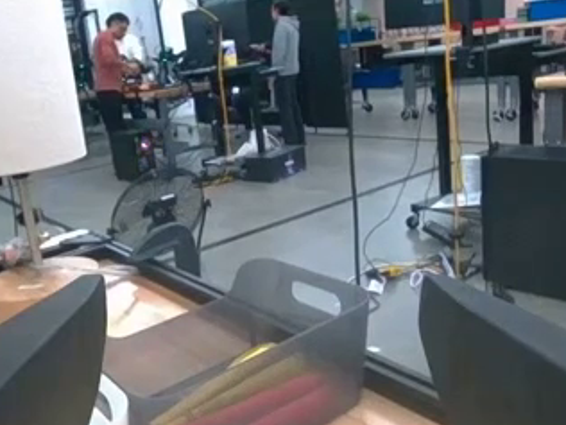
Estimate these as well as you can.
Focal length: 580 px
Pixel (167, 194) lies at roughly 3.37 m from the camera.
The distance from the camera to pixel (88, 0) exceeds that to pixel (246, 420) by 4.48 m.
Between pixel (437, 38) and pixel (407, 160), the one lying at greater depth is pixel (407, 160).
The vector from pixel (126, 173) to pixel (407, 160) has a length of 2.19 m.
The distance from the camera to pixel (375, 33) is 4.91 m.
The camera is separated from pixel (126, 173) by 4.59 m.
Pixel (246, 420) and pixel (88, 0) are 5.17 m apart.
